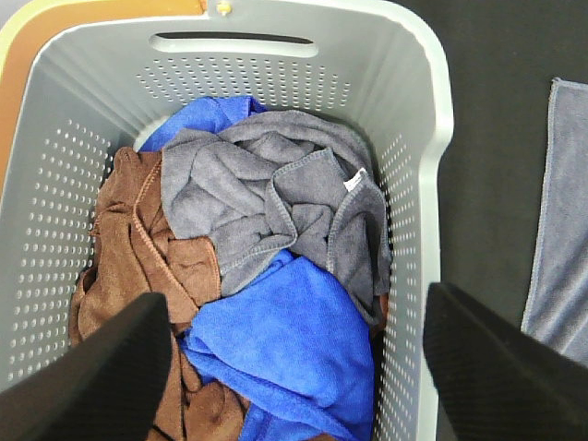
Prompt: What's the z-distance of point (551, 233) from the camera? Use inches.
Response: 17.1 inches

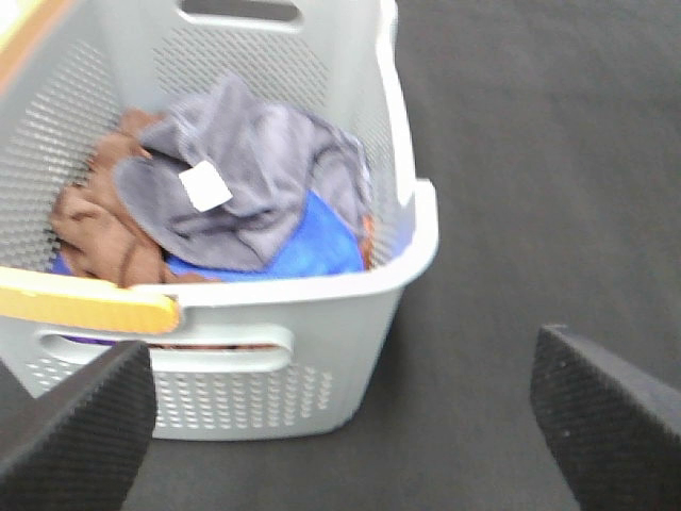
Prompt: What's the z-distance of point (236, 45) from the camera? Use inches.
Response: 20.8 inches

